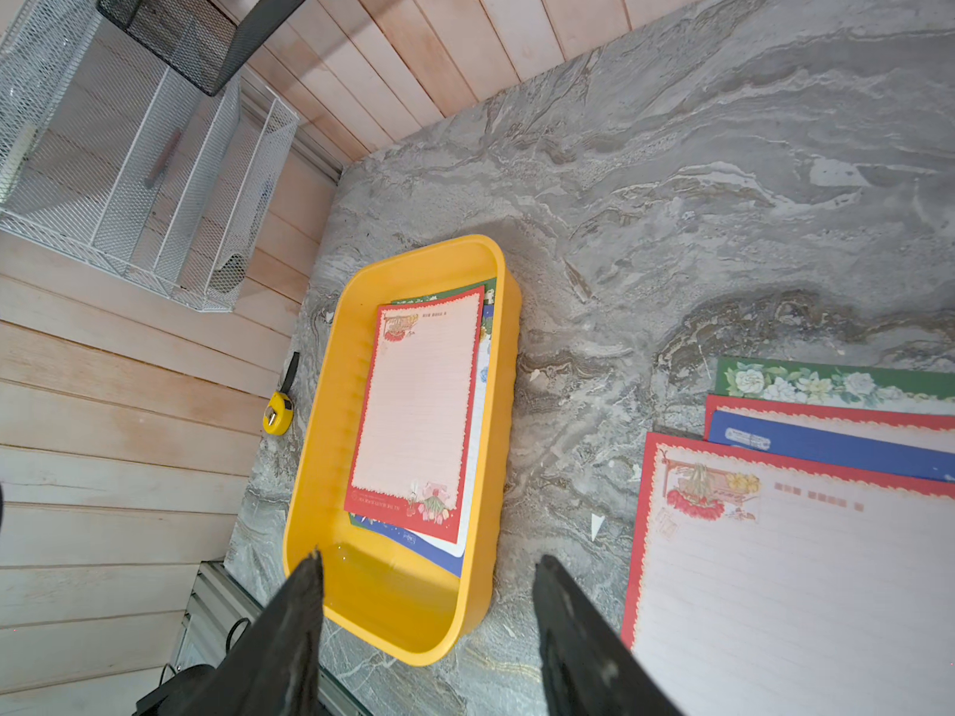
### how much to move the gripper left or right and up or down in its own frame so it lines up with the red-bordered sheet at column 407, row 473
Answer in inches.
It's 1in to the left and 9in down.

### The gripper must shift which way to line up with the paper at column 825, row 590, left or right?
My answer: right.

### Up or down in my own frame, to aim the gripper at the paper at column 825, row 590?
Shift down.

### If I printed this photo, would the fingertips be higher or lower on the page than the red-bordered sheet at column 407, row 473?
The fingertips are lower in the photo.

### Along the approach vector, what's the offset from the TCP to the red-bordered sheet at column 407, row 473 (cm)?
Around 28cm to go.

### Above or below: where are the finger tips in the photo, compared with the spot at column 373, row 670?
In the photo, the finger tips are above the spot at column 373, row 670.

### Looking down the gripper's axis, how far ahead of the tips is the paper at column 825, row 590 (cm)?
Close to 9cm.

